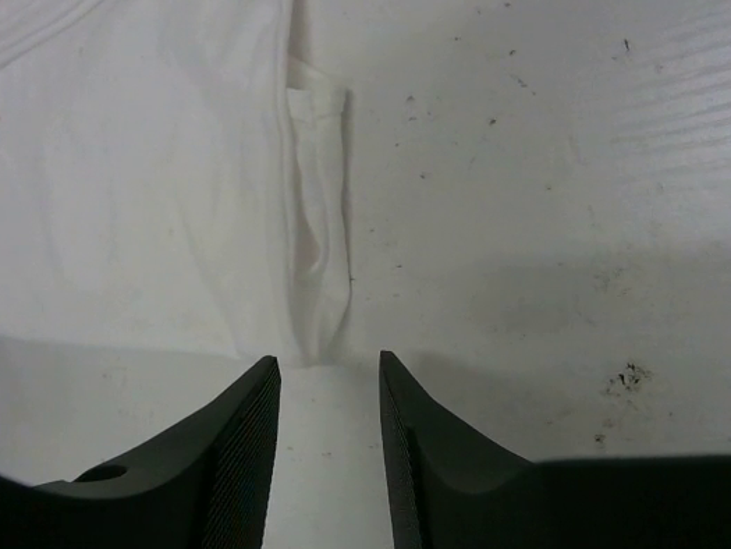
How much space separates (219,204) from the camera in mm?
214

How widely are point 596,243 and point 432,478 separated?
9.1 centimetres

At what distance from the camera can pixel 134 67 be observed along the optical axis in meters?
0.238

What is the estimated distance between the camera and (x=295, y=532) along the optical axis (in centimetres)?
20.6

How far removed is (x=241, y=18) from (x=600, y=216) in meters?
0.144

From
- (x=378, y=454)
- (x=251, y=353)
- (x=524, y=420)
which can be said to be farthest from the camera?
(x=251, y=353)

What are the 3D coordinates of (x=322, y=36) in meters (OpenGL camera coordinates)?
(-0.014, 0.077, -0.180)

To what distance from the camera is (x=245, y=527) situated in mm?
105

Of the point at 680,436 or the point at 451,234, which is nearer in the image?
the point at 680,436

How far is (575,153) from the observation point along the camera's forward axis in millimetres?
139

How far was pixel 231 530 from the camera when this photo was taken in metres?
0.093

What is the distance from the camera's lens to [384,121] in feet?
0.557

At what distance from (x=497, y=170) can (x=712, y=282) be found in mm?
58

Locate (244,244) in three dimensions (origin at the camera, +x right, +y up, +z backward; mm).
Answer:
(-46, 11, -208)

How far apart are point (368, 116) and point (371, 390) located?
8.8 centimetres

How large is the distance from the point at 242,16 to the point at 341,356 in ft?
0.418

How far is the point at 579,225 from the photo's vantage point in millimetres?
140

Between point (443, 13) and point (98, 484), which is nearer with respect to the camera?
point (98, 484)

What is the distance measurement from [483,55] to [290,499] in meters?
0.167

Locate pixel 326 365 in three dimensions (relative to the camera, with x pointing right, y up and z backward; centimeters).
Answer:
(-1.4, -3.2, -19.0)

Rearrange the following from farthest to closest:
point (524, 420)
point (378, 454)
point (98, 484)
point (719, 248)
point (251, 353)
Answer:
point (251, 353)
point (378, 454)
point (524, 420)
point (719, 248)
point (98, 484)

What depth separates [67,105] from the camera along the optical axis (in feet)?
0.891
